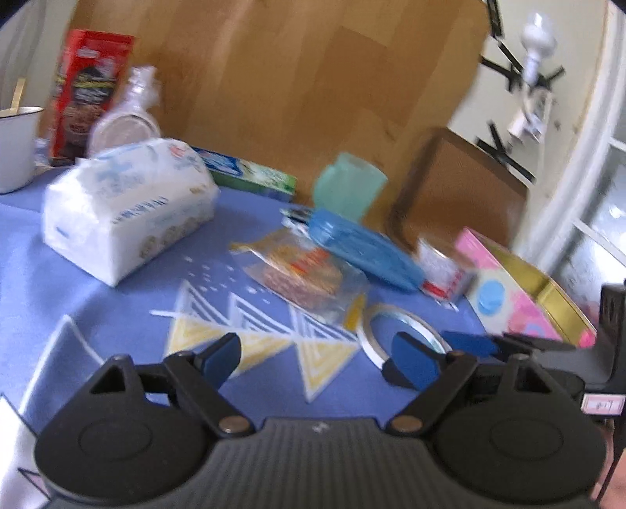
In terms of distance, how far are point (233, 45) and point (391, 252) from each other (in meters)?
0.400

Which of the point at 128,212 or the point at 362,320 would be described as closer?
the point at 128,212

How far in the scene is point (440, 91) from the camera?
0.428m

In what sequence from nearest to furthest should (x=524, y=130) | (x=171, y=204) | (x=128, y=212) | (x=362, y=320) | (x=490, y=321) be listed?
(x=128, y=212), (x=171, y=204), (x=362, y=320), (x=490, y=321), (x=524, y=130)

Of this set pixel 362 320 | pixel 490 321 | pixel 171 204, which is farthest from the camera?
pixel 490 321

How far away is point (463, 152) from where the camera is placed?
48.1 cm

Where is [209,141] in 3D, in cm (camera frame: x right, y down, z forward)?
(-18.5, -20.9, 42.7)

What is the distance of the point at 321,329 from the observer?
0.210 meters

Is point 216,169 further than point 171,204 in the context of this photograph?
Yes

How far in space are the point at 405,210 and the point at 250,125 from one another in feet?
1.031

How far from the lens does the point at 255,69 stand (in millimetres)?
376

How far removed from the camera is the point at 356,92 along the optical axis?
16.57 inches

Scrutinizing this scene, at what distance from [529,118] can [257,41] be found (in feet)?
1.731

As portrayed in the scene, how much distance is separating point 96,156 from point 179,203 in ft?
0.258

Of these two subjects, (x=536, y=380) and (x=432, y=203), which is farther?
(x=432, y=203)

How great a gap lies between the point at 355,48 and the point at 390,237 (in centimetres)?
33.8

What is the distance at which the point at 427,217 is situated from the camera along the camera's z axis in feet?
1.734

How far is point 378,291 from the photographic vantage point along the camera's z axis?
292mm

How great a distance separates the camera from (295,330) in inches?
7.82

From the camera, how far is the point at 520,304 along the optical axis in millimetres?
271

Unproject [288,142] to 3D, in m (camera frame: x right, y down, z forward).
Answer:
(-0.053, -0.207, 0.453)

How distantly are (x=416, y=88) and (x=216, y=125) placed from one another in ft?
1.151

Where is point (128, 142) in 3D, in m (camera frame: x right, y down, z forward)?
(-0.224, -0.145, 0.262)
